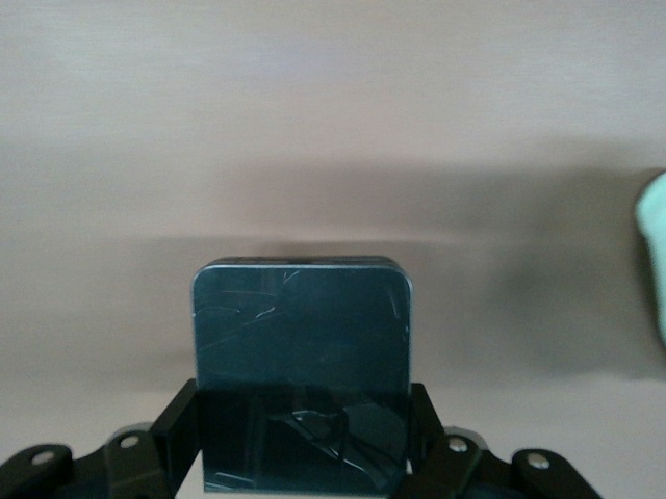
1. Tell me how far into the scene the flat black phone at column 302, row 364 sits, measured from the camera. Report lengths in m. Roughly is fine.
~0.14 m
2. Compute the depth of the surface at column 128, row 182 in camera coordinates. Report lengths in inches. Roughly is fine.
~8 in
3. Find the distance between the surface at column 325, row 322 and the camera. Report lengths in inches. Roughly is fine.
~5 in
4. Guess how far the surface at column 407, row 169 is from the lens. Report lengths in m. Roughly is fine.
~0.20 m
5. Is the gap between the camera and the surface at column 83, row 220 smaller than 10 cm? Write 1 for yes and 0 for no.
0
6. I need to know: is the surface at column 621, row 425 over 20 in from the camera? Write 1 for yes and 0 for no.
0
